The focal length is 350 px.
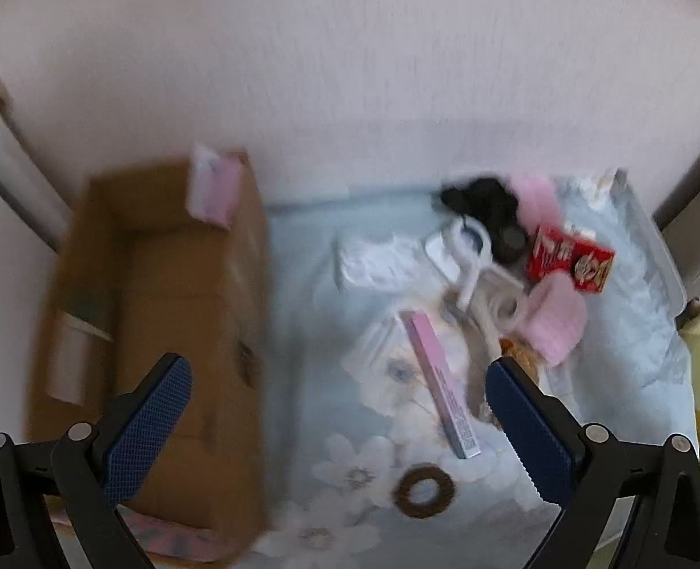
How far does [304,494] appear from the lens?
0.253 meters

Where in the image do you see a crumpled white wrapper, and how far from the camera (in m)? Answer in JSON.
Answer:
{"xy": [374, 260], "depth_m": 0.352}

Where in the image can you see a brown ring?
[423,492]

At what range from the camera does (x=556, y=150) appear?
327mm

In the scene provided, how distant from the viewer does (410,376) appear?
300mm

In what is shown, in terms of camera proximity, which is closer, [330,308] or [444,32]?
[444,32]

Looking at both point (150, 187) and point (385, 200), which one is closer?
point (150, 187)

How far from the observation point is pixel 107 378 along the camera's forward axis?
0.266 meters

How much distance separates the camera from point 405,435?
277mm

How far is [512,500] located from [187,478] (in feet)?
0.932

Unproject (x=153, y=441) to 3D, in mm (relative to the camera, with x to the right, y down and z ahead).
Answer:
(-52, 42, 76)

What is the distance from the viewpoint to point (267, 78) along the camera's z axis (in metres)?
0.242

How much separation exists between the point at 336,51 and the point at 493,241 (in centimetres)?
23.6

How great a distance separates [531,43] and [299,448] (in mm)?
403

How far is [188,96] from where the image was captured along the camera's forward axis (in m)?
0.231

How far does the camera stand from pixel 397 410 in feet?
0.941

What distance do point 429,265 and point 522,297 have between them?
10.1 cm

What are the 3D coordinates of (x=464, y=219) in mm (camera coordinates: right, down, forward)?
(120, -67, 351)

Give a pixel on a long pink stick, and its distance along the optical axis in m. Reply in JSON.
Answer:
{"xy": [440, 383], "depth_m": 0.296}

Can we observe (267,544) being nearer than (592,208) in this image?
Yes
